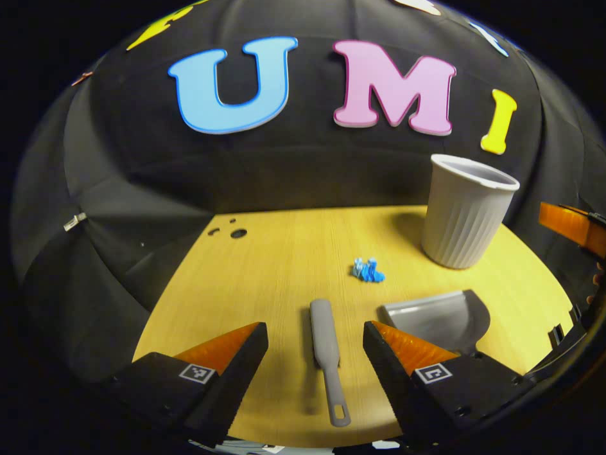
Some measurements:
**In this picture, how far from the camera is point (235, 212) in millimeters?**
643 mm

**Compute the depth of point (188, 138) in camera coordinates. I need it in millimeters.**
431 mm

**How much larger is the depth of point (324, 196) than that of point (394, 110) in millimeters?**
213 mm

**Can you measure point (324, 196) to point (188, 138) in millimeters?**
431 mm

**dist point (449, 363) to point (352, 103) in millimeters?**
507 mm

